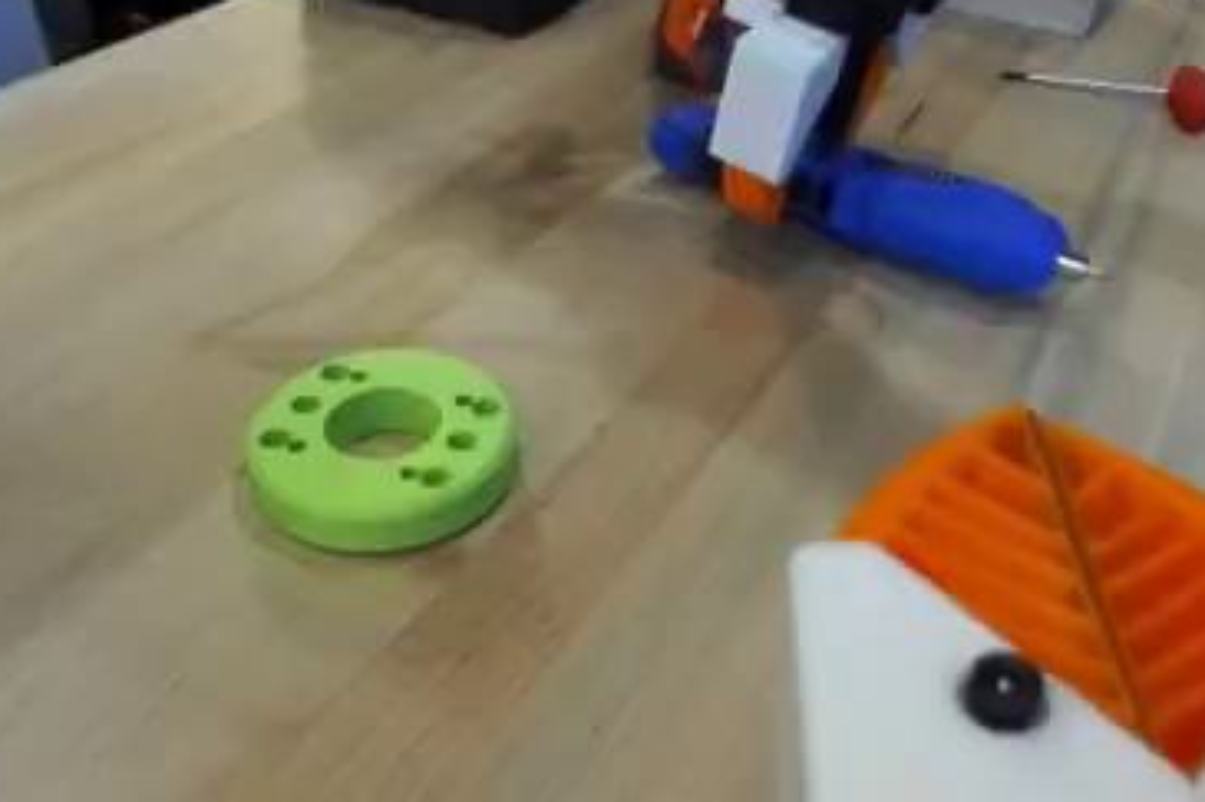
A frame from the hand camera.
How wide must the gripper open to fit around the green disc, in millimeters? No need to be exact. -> Maybe 87 mm.
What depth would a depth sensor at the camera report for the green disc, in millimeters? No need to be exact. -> It's roughly 425 mm from the lens.
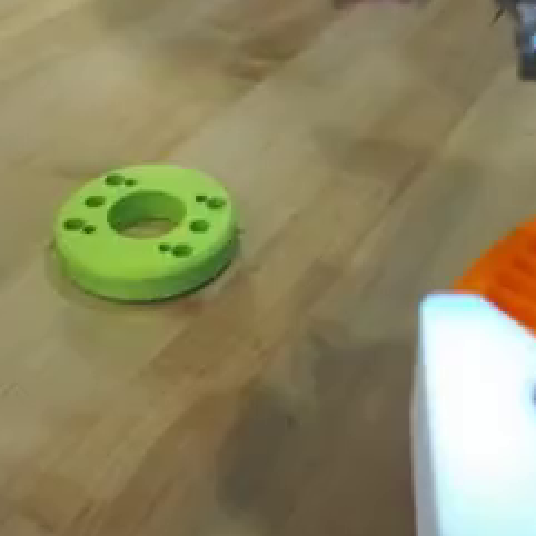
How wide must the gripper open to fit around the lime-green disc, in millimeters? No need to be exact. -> Maybe 85 mm.
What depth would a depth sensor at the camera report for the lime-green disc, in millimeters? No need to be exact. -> It's roughly 378 mm from the lens.
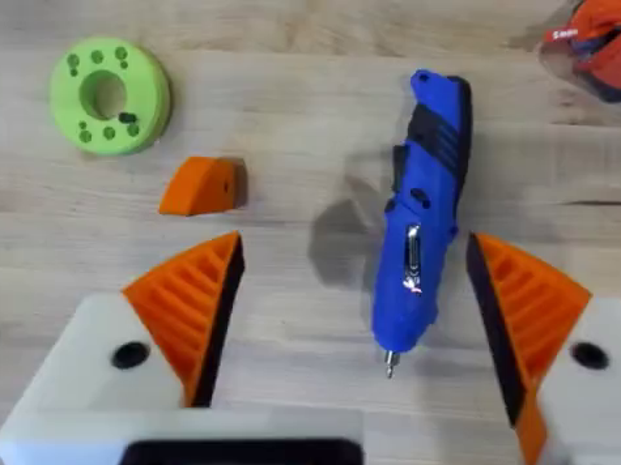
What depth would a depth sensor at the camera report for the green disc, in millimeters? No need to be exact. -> It's roughly 359 mm from the lens.
